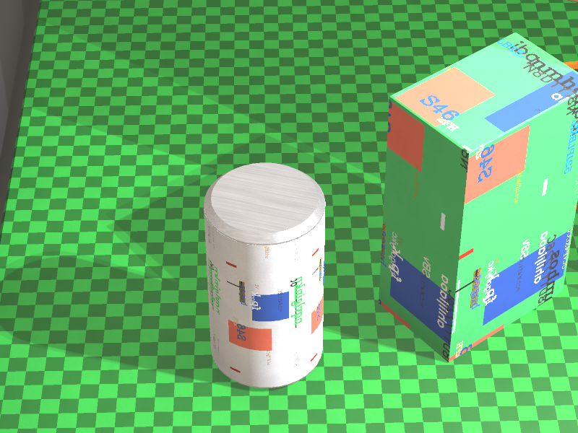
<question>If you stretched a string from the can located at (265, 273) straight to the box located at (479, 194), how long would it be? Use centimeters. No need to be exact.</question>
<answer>12cm</answer>
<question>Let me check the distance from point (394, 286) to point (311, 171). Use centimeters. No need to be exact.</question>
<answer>15cm</answer>
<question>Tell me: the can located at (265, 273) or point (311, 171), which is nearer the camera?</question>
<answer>The can located at (265, 273)</answer>
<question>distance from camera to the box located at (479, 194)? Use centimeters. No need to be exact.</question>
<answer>84cm</answer>
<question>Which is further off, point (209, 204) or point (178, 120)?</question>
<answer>Point (178, 120)</answer>
